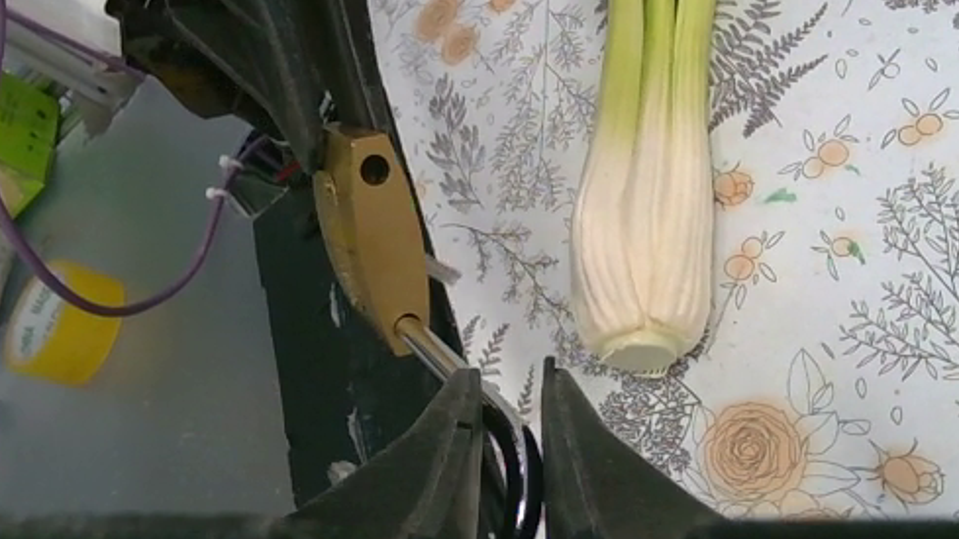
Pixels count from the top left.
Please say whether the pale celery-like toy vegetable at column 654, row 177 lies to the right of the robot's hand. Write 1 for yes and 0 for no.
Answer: 1
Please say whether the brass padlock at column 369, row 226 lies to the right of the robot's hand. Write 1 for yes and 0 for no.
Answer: 0
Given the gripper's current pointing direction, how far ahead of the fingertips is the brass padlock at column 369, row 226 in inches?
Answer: 2.1
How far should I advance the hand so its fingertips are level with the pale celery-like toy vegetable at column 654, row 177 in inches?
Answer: 6.3
